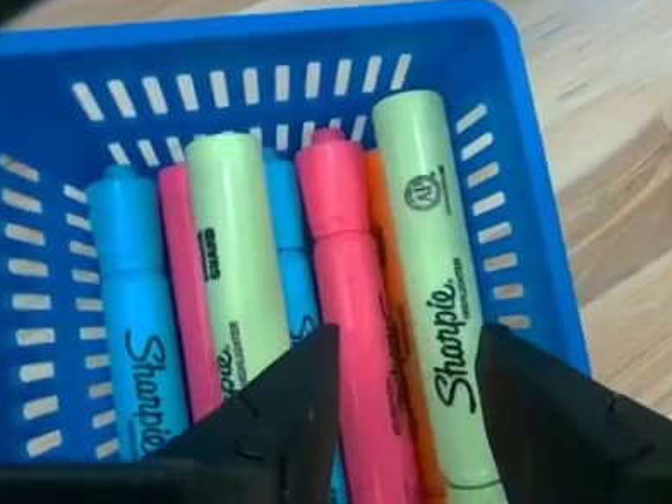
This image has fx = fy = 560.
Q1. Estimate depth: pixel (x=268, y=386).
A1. Its depth is about 7.8 centimetres.

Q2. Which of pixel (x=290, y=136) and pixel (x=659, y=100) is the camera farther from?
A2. Pixel (x=659, y=100), I'd say.

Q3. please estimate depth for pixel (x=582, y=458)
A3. It's about 6.5 centimetres away.

